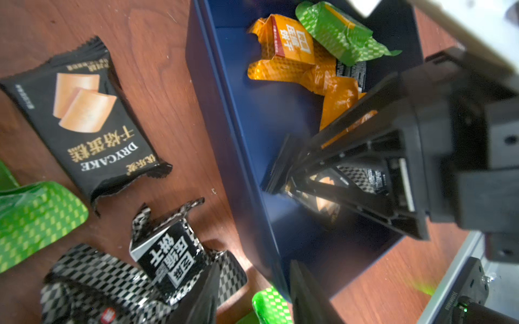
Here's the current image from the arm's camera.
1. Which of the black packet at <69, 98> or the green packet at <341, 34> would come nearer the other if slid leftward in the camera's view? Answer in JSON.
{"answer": "the green packet"}
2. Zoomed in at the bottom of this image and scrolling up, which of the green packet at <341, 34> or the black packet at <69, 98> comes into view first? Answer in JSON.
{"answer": "the black packet"}
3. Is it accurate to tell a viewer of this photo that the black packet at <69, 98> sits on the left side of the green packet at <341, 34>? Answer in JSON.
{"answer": "yes"}
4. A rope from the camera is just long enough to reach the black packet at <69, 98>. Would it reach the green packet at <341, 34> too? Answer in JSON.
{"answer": "no"}
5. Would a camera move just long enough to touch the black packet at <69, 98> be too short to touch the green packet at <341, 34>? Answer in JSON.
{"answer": "yes"}
